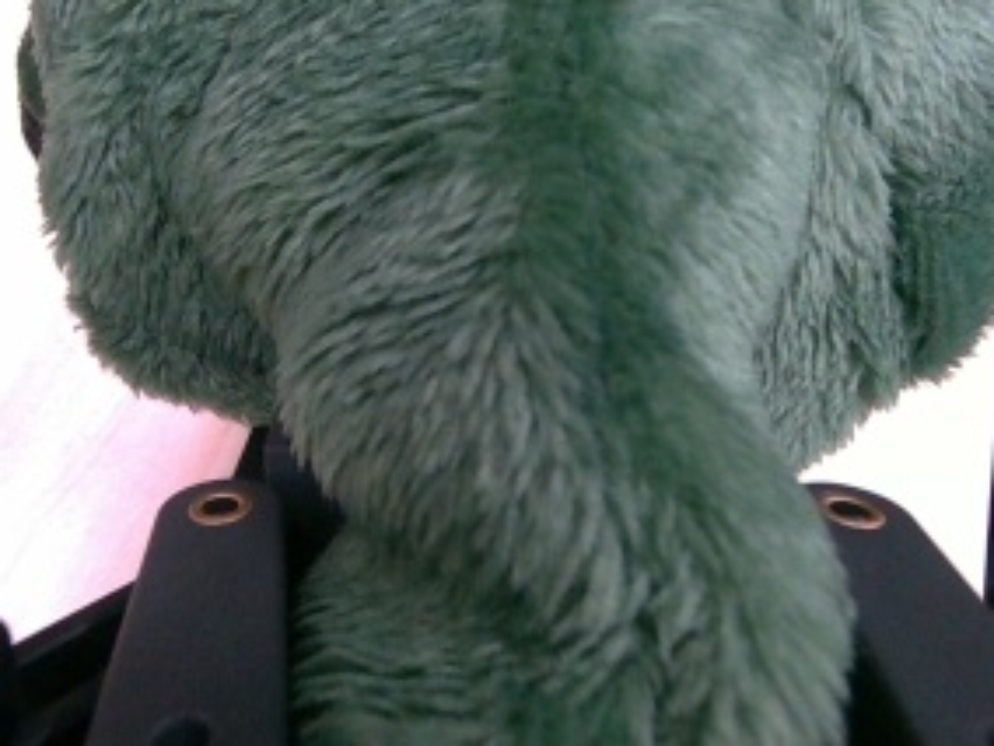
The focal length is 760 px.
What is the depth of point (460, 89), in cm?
7.3
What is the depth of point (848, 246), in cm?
8.5
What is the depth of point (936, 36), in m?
0.09
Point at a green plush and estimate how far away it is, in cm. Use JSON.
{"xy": [537, 194], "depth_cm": 6.9}
